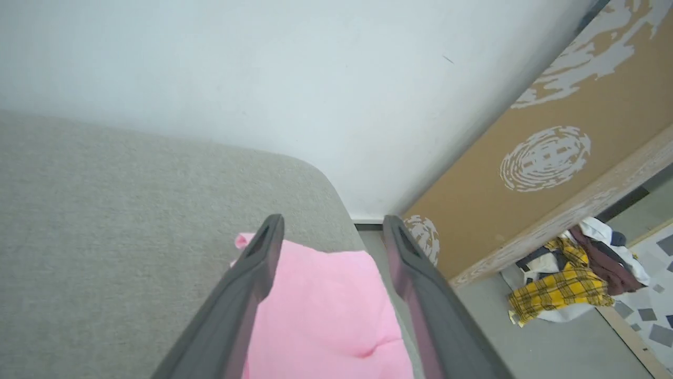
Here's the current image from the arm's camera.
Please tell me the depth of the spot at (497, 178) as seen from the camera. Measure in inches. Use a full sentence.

The spot at (497, 178) has a depth from the camera of 26.9 inches.

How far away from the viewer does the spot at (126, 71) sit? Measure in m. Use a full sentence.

In this image, the depth of the spot at (126, 71) is roughly 0.360 meters.

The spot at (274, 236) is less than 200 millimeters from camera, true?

Yep

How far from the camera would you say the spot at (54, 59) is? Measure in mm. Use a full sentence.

From where the picture was taken, the spot at (54, 59) is about 318 millimeters away.

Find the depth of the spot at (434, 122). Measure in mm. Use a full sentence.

Measured from the camera, the spot at (434, 122) is 673 millimeters away.

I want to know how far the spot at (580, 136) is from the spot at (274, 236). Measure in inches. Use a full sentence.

From the spot at (580, 136) to the spot at (274, 236) it is 28.8 inches.

